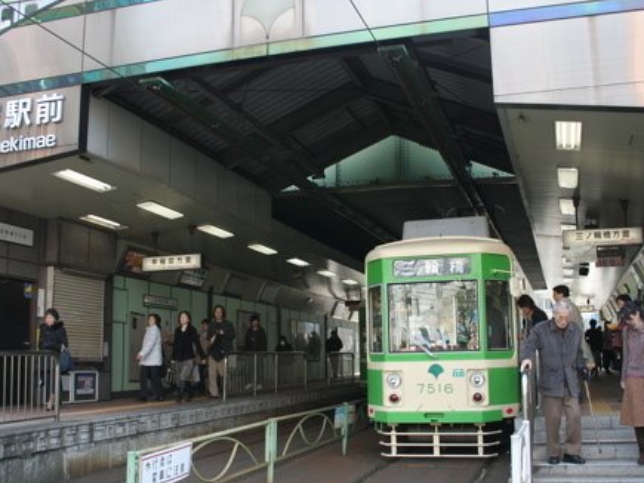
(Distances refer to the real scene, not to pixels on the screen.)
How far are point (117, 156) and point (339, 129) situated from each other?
262 inches

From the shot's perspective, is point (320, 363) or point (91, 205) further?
point (320, 363)

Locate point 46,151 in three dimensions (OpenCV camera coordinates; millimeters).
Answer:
(-4042, -1315, 11452)

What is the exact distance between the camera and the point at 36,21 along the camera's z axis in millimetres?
12102

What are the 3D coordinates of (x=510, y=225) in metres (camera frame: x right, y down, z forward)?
(5.82, -0.48, 23.98)

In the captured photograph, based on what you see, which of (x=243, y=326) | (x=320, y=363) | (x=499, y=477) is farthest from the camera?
(x=320, y=363)

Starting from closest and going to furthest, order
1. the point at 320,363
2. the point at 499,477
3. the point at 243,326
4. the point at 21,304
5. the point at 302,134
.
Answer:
the point at 499,477
the point at 21,304
the point at 302,134
the point at 243,326
the point at 320,363

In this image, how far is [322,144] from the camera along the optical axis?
18.0 metres

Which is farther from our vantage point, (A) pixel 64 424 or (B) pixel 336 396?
(B) pixel 336 396

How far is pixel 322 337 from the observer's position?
2929cm

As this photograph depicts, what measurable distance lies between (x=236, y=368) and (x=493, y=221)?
11.1 m

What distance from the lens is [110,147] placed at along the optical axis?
12.1 metres

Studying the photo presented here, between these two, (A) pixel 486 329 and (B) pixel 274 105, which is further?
(B) pixel 274 105

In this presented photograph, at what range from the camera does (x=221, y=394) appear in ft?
50.2

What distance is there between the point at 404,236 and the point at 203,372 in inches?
262

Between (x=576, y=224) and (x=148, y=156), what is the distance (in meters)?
9.69

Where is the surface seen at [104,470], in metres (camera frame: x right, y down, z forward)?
(-2.94, 3.09, 10.51)

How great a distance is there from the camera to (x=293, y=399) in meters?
17.0

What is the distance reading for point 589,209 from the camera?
16.2m

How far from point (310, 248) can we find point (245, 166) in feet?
22.3

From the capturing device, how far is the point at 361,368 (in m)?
21.8

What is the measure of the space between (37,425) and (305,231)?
617 inches

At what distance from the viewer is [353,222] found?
919 inches
